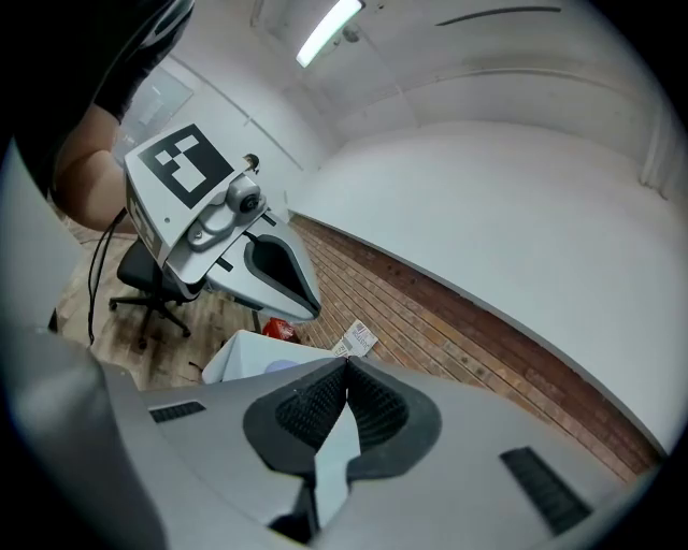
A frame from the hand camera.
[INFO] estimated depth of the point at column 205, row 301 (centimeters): 156
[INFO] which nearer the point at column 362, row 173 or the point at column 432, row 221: point at column 432, row 221
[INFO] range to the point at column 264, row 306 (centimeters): 13
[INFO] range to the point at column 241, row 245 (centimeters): 12
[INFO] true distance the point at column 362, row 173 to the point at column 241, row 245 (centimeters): 201
